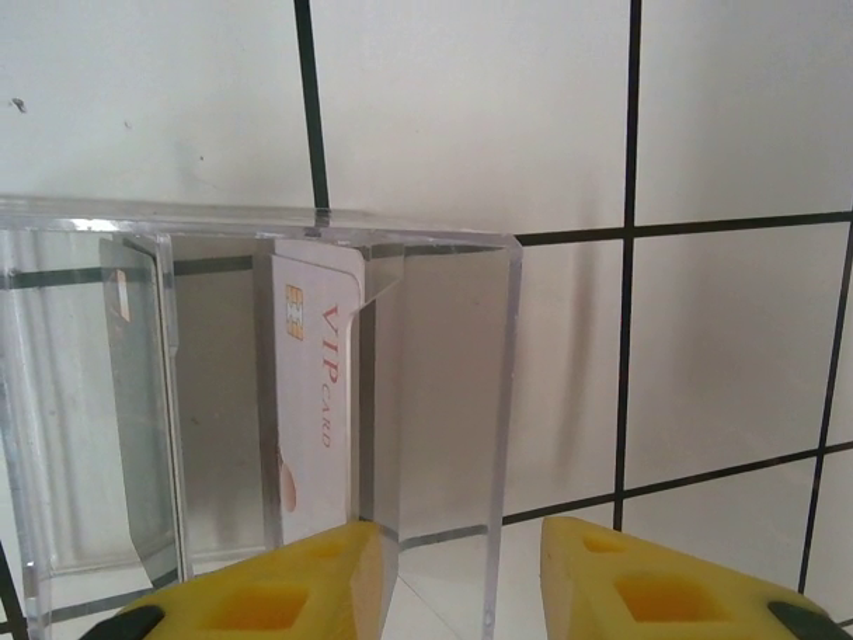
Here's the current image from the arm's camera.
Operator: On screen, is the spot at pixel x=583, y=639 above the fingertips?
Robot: no
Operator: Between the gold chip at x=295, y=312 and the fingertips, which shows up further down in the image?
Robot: the fingertips
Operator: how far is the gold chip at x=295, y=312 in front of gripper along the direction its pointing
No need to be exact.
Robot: ~4 centimetres
